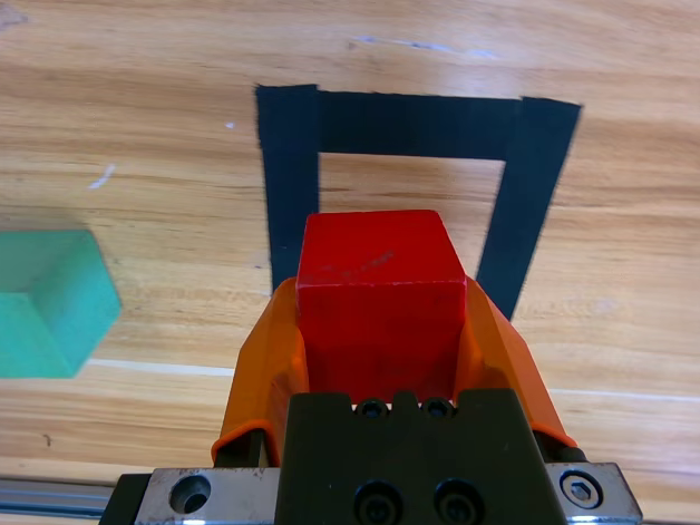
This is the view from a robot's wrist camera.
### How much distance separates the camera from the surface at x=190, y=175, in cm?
15.6 cm

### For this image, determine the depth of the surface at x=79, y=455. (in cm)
25.9 cm

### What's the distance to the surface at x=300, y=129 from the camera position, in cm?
14.5 cm

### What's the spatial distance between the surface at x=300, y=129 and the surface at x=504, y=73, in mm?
66 mm

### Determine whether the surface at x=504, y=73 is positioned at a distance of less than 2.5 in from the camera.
no

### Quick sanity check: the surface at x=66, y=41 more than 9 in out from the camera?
no

